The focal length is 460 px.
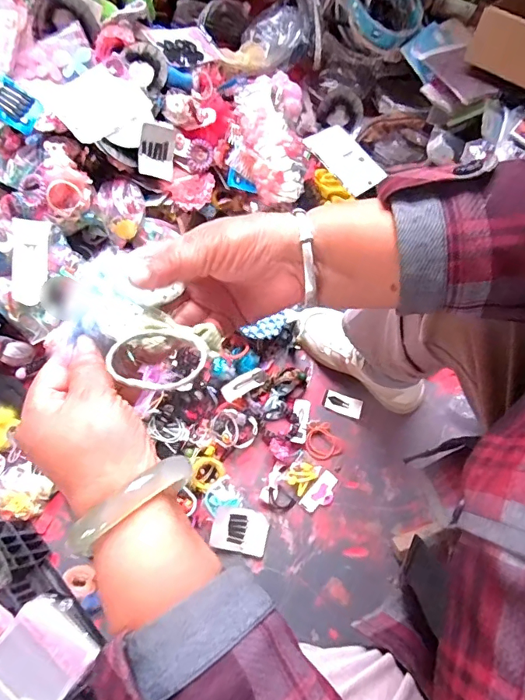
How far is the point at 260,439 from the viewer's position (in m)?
0.773

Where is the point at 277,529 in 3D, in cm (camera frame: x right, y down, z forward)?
(2.3, 28.2, 73.7)

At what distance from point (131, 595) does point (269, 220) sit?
22.5 cm

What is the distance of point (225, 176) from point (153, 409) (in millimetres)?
462

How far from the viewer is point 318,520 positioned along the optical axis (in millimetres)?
746

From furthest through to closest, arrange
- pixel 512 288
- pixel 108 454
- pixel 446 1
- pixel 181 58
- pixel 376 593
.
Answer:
pixel 446 1
pixel 181 58
pixel 376 593
pixel 512 288
pixel 108 454

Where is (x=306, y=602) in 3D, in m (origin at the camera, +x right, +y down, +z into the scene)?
(0.066, 0.378, 0.703)

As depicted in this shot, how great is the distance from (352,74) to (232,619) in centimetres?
107.2

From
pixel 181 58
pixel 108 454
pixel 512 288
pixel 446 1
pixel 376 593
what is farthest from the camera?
pixel 446 1

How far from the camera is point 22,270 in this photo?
741mm

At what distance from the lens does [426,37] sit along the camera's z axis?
0.873 metres

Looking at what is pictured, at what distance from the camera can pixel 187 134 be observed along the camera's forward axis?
0.815 meters

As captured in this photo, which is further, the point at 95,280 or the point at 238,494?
the point at 238,494

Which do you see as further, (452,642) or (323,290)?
(323,290)

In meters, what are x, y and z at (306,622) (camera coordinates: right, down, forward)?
(0.064, 0.401, 0.692)

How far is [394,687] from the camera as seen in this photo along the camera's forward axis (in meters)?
0.331

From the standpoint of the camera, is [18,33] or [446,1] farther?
[446,1]

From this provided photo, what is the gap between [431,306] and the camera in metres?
0.312

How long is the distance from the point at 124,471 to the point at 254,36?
1.050 m

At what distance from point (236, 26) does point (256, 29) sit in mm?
45

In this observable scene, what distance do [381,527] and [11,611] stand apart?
51.7cm

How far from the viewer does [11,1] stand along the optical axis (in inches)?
28.99

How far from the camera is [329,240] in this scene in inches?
11.50
